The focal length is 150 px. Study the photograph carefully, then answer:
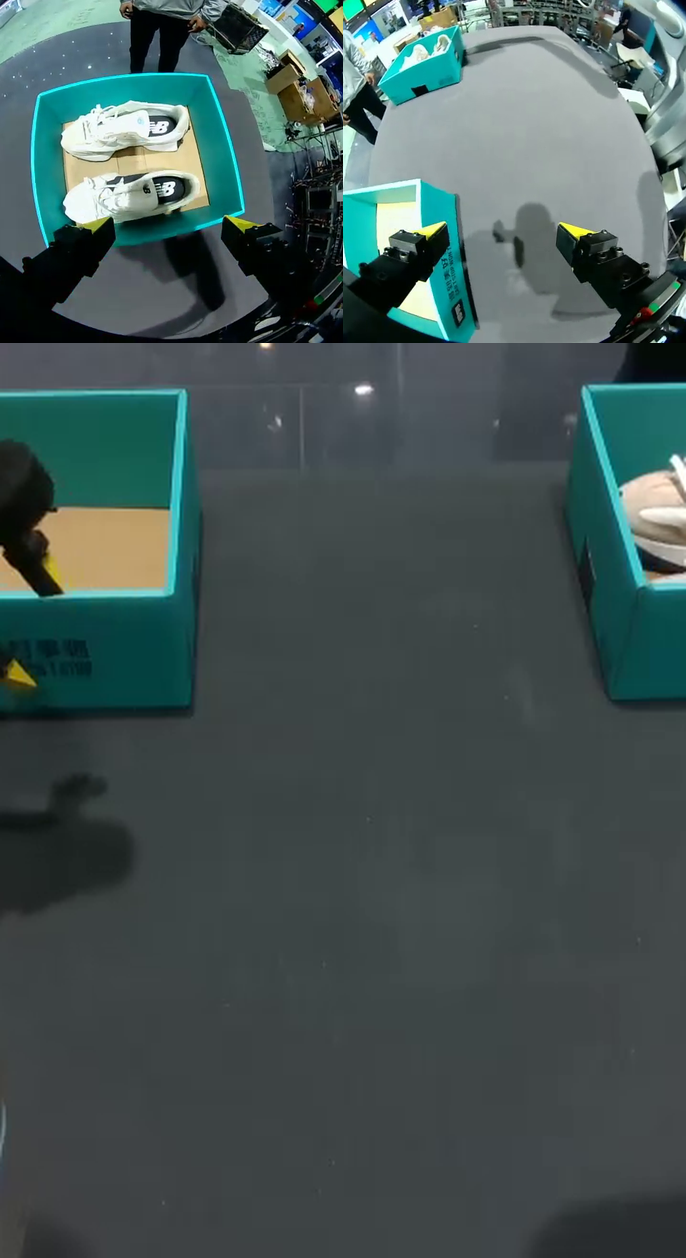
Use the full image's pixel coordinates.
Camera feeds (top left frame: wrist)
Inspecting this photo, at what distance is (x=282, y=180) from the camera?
1487 millimetres

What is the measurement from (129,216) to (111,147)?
5.57 inches

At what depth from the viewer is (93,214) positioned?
0.829ft

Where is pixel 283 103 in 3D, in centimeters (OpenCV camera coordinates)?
(170.5, -100.3, 165.4)

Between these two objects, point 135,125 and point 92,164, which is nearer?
point 135,125

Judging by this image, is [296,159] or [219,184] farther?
[296,159]

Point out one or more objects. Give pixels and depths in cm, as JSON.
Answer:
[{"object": "shoebox", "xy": [218, 158], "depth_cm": 31.2}]

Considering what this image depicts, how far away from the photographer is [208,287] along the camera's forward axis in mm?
367

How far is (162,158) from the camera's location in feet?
1.231

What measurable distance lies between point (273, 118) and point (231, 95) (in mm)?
1626

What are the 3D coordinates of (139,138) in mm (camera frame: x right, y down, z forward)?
(-61, -62, 276)

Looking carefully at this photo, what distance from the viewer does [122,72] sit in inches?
45.80

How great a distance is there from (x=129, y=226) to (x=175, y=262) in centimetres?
17.9

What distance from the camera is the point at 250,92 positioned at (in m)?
1.523

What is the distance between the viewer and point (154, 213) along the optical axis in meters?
0.264

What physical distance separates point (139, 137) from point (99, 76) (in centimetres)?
132.4

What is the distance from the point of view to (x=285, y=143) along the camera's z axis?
1581 mm

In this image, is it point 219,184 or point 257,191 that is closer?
point 219,184
